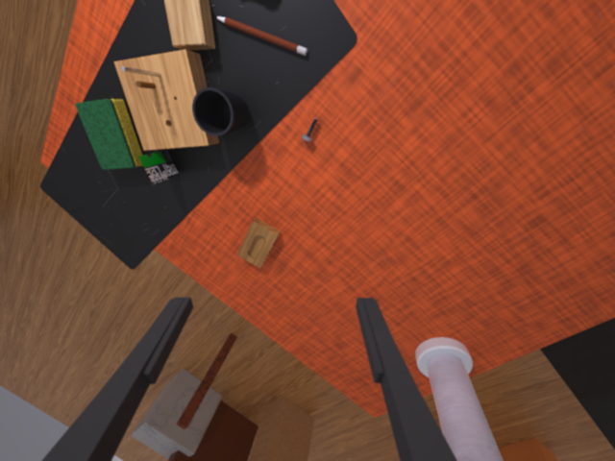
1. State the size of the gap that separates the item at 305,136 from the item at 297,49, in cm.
7.0 centimeters
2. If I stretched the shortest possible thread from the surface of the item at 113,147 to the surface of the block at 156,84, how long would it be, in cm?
3.1 centimeters
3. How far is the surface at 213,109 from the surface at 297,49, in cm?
13.2 centimeters
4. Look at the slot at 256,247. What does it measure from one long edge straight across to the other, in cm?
2.1 centimeters
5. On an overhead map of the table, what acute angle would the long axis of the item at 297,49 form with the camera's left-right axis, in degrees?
19°
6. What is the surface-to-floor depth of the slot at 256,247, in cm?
0.6 centimeters
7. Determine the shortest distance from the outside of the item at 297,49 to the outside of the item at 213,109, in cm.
6.9 centimeters
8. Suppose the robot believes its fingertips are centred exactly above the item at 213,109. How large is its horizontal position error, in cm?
16.3 centimeters
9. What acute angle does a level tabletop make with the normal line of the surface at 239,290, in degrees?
90°
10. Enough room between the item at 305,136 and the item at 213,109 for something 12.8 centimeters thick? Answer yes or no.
no
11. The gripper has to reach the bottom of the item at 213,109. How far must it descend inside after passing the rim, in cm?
4.8 centimeters
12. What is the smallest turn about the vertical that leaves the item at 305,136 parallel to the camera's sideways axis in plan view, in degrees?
63°
